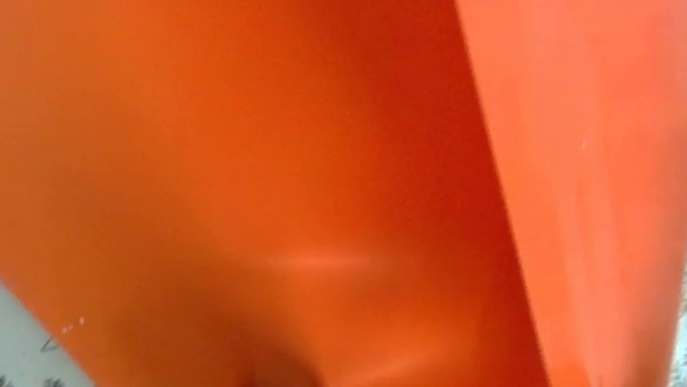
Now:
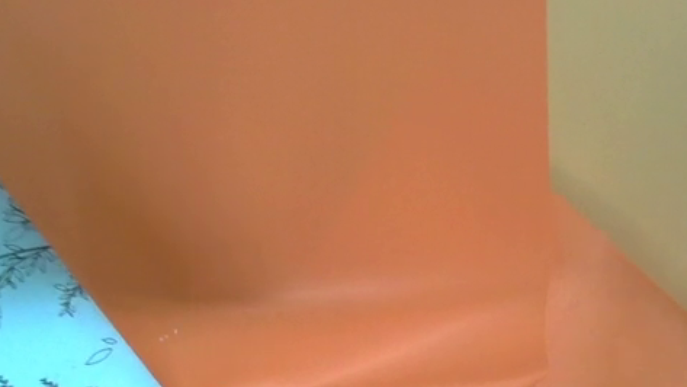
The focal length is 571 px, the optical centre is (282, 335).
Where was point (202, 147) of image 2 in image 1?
[191, 53]
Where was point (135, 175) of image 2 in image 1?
[98, 91]
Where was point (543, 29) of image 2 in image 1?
out of view
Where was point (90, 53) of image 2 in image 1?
out of view
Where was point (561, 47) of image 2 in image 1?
out of view
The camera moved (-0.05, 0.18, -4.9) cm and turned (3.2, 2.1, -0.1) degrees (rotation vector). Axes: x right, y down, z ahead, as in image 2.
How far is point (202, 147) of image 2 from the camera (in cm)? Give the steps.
In image 1: (191, 53)
Lens distortion: small
With the camera's turn undone = (191, 53) rotated by (-3.2, -2.1, 0.1) degrees = (172, 90)
Shift in y = 90 − 147 = -57 px
Pixels from centre = 90 − 335 = -245 px
Depth = (focal length × move down − pixels from centre × move ahead) ÷ shift = (571 × 0.18 − (-245) × (-4.9)) ÷ (-57) = (102.78 − 1200.5) ÷ (-57) = -1097.72 ÷ (-57) = 19.3 cm
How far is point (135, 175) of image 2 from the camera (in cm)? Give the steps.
In image 1: (98, 91)
Lens distortion: small
With the camera's turn undone = (98, 91) rotated by (-3.2, -2.1, 0.1) degrees = (79, 125)
Shift in x = 79 − 135 = -56 px
Pixels from centre = 79 − 282 = -203 px
Depth = (focal length × move right − pixels from centre × move ahead) ÷ shift = (571 × (-0.05) − (-203) × (-4.9)) ÷ (-56) = (-28.55 − 994.7) ÷ (-56) = -1023.25 ÷ (-56) = 18.3 cm
